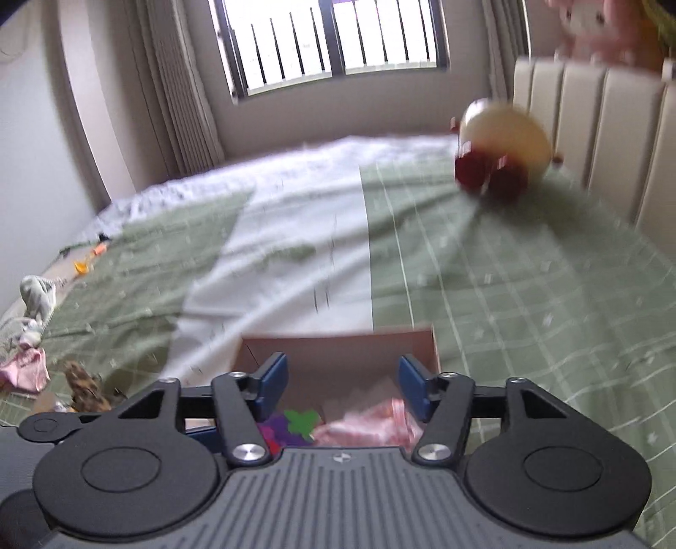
Prompt: Give the 3D distance separating point (202, 372) and point (213, 247). Answer in meters. Roughly is fine. Number only.
Response: 0.3

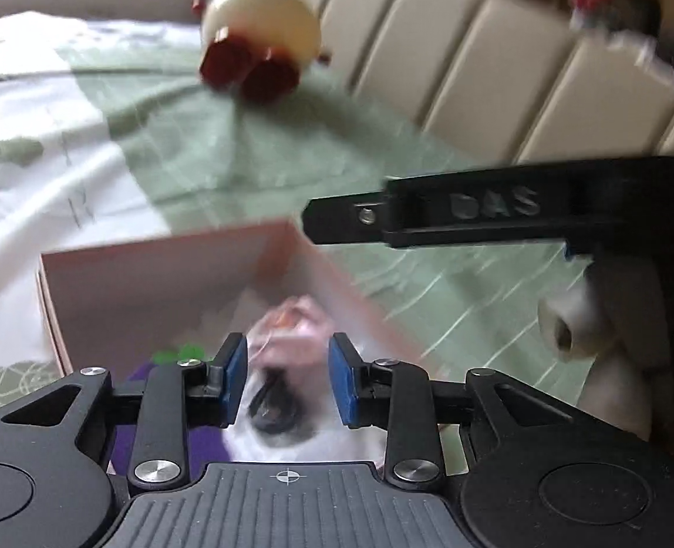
Prompt: Give the 3D distance separating point (367, 9) and point (13, 6). Answer in meters. Roughly is fine. Number only.
Response: 1.5

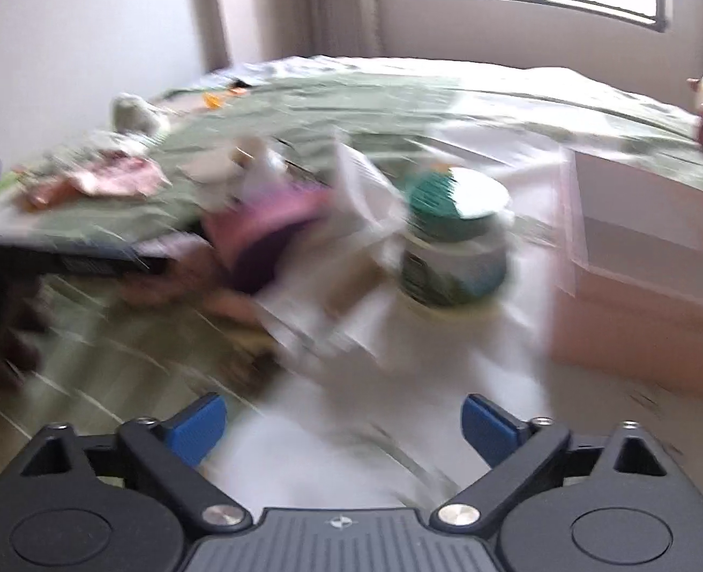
Prompt: Give the 3D distance separating point (450, 0) and point (80, 87). Answer in meters. Roughly is fine. Number only.
Response: 1.7

